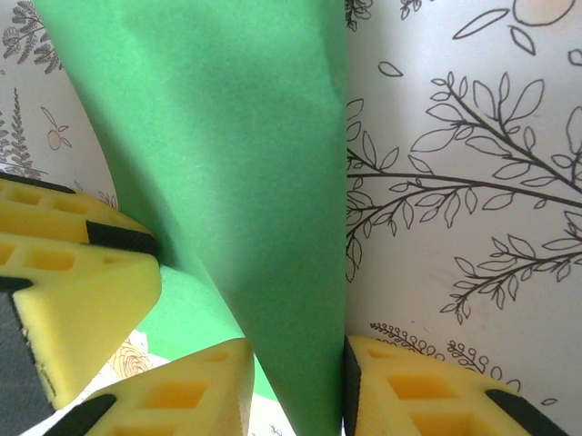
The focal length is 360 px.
For a straight-on approach to the sheet seen at (x=227, y=136), shift the end effector 1 inch to the left and 2 inches up.
